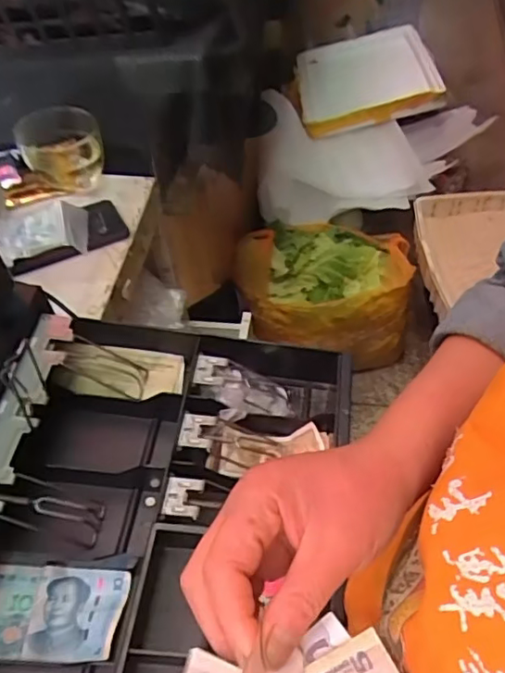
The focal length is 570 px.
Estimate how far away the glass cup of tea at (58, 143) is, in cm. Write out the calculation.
Opposite edges: (17, 149), (104, 149)
Actual span ≈ 11.5 cm
Apparent span = 104 − 17 = 87 px
Depth = focal length × actual span / apparent span = 570 × 11.5 / 87 = 75.3 cm
